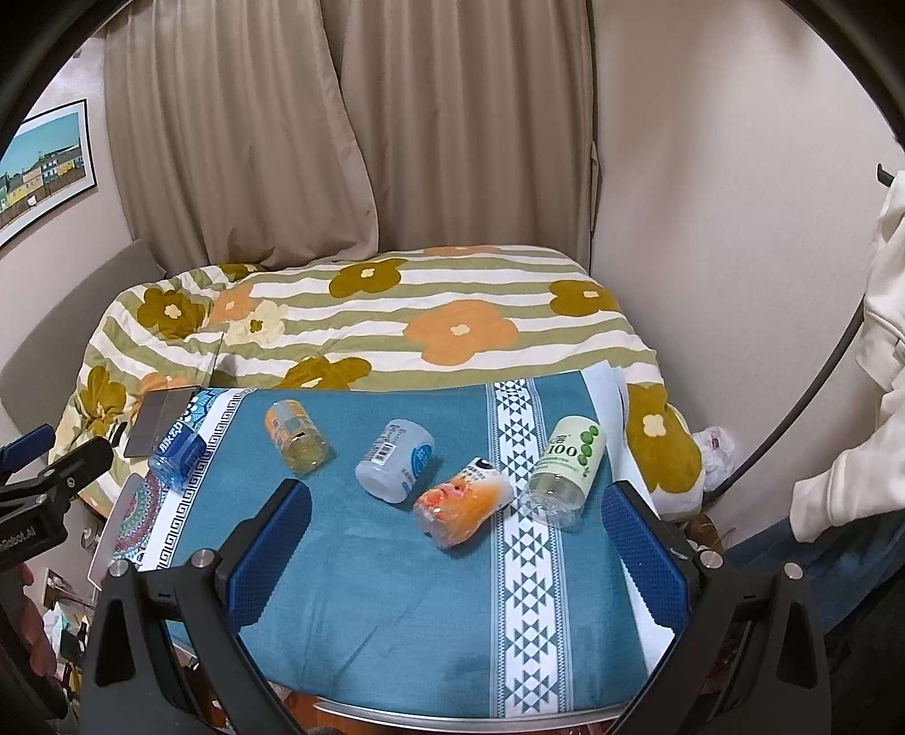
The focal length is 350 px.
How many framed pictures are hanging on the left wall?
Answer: Just one
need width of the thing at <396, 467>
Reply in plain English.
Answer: Somewhere near 0.058 meters.
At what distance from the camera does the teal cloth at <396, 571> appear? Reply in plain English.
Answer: Somewhere near 0.300 meters.
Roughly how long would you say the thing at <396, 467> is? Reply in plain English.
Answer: I'd put the thing at <396, 467> at 0.090 meters.
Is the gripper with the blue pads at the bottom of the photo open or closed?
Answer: Open
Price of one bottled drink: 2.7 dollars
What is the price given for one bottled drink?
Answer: One bottled drink is priced at 2.7 dollars.
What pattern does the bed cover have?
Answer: It has stripes with large flowers over them.
